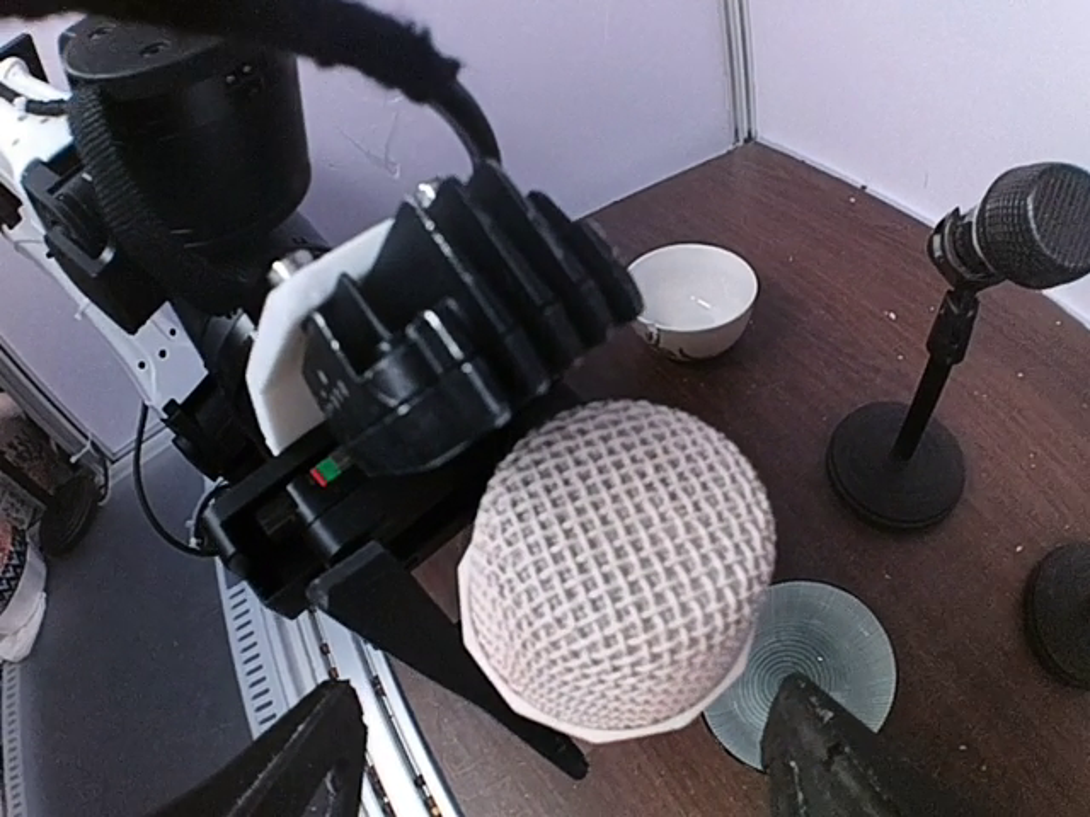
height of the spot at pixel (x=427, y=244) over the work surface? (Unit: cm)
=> 34.1
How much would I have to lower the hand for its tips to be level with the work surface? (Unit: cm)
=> 26.6
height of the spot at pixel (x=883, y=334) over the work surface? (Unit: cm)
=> 0.0
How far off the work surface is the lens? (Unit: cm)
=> 36.9
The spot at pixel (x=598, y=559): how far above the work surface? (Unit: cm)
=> 30.6
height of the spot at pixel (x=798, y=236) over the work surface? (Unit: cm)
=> 0.0
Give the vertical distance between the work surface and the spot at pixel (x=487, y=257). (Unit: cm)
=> 33.8
